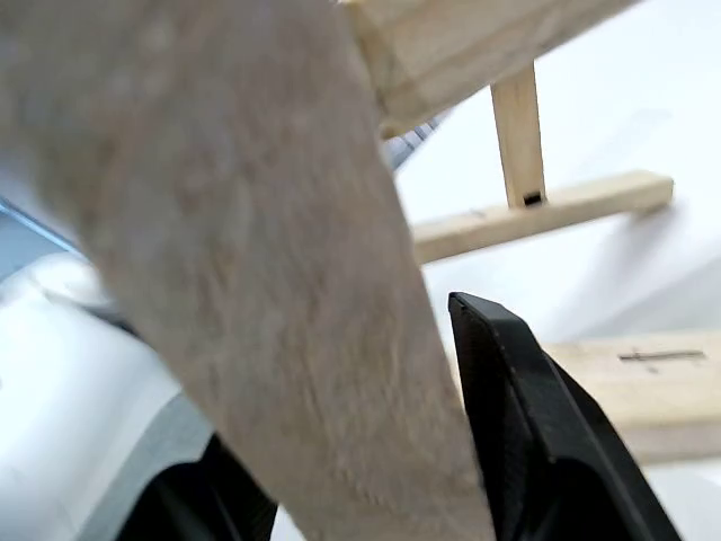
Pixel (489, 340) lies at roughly 67 millimeters from the camera.
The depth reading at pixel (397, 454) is 60 millimeters.
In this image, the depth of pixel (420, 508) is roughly 64 millimeters.
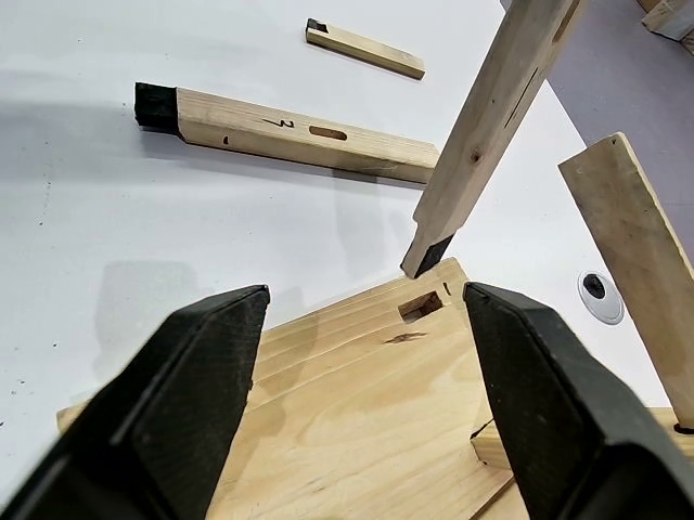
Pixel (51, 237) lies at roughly 186 millimeters from the camera.
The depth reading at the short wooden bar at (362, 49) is 352 millimeters.
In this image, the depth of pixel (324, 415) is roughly 172 millimeters.
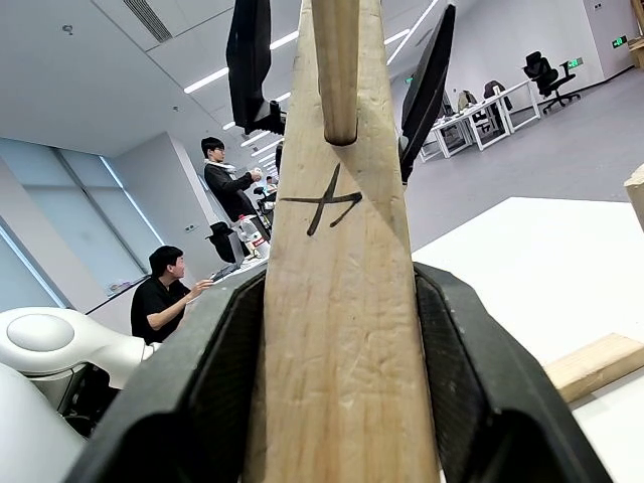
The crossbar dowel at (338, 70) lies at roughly 79 millimeters from the camera.
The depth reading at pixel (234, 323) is 66 millimeters.
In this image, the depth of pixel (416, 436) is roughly 66 millimeters.
